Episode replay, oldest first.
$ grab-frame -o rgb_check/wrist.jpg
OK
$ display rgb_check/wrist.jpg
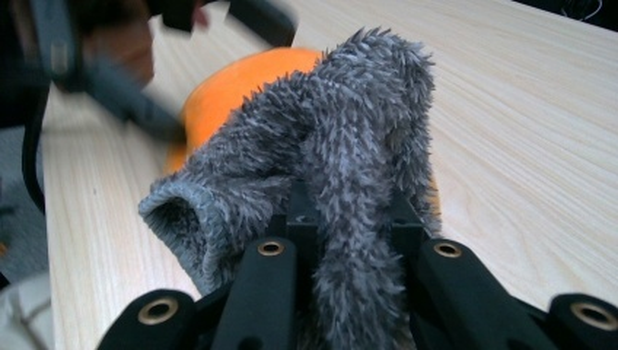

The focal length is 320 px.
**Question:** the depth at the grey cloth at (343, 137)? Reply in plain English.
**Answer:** Close to 8cm.

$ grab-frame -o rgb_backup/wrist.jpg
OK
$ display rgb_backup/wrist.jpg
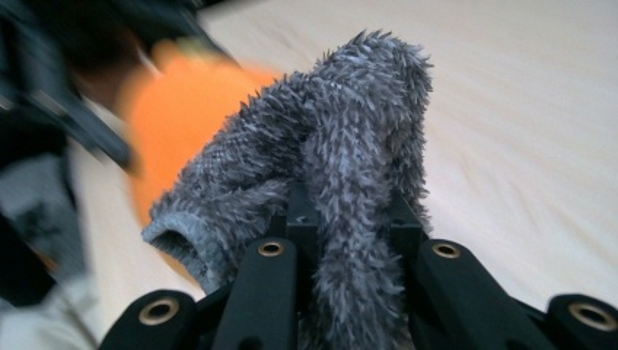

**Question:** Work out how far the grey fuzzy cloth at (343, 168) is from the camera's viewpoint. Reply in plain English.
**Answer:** The depth is 8cm.

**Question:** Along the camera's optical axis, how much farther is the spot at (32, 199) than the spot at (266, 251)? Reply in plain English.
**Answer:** It's 125cm farther away.

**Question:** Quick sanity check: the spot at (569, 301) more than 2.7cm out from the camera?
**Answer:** yep

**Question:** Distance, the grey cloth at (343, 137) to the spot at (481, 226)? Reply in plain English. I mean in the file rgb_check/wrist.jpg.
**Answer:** 16cm or so.

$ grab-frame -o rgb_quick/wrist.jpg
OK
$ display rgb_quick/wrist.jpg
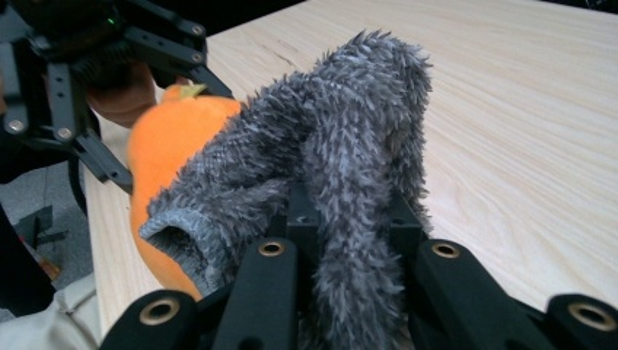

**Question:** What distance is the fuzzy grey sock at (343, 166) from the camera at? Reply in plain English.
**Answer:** Estimated at 8cm.

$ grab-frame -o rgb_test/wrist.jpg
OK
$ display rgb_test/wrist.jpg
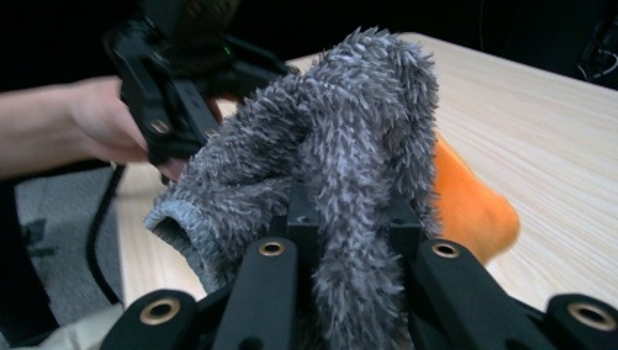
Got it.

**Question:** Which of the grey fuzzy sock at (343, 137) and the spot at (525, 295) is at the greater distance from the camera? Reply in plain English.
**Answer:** The spot at (525, 295) is deeper.

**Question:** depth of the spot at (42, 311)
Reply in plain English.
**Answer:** It's roughly 40cm from the lens.

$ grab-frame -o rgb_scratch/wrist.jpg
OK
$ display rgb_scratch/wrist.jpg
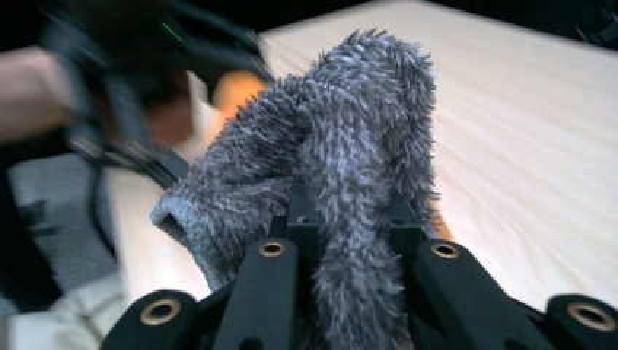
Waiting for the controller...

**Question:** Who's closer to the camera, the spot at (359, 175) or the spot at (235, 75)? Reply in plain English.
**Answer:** The spot at (359, 175) is in front.

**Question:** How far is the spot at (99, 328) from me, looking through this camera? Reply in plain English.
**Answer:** The spot at (99, 328) sits about 29cm away.

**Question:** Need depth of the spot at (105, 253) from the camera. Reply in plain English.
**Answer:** Estimated at 109cm.

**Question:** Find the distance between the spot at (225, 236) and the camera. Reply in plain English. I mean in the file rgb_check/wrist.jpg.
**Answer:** Its depth is about 9cm.

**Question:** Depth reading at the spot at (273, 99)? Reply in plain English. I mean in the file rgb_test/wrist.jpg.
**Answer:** Approximately 9cm.

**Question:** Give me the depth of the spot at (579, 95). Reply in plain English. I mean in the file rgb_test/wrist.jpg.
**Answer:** It's 41cm away.

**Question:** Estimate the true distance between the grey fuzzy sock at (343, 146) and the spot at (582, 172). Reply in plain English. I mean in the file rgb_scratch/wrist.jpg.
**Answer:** My estimate is 28cm.

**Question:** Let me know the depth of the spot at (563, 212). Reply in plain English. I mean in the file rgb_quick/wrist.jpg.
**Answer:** Around 20cm.

